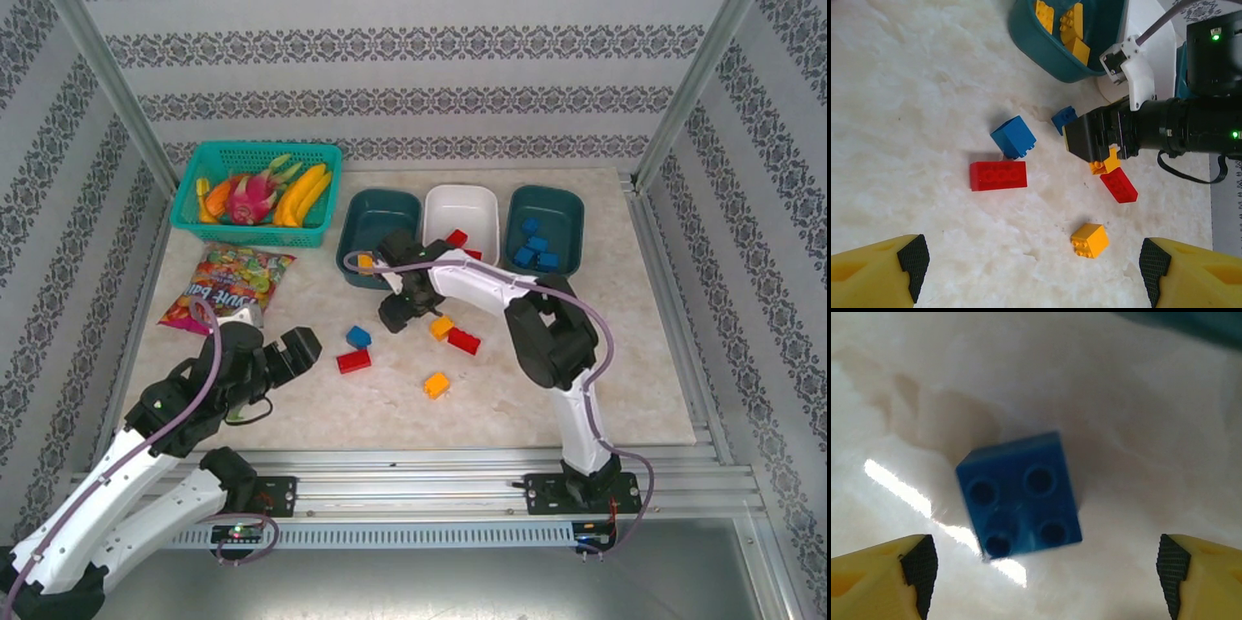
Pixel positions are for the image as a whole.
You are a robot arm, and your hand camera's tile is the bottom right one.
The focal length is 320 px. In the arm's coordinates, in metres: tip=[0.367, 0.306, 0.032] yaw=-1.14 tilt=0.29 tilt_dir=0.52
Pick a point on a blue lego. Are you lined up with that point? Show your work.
Blue lego: at (1019, 494)
Going straight down, the gripper lands at: (1048, 550)
Offset right in the image ≈ -0.008 m
Offset up in the image ≈ 0.018 m
Image right, in the arm's axes = (cos(yaw), sin(yaw)) = (cos(-1.14), sin(-1.14)) = (0.418, -0.909)
Image up, in the arm's axes = (-sin(yaw), cos(yaw)) = (0.909, 0.418)
Move = offset right * image right + offset up * image up = -0.008 * (0.418, -0.909) + 0.018 * (0.909, 0.418) = (0.013, 0.015) m
Goal = tip + move = (0.367, 0.306) + (0.013, 0.015) = (0.380, 0.321) m
Length of the move = sqrt(0.013^2 + 0.015^2) = 0.01985 m
Lined up (within 0.02 m)? 0.01985 < 0.02, so yes
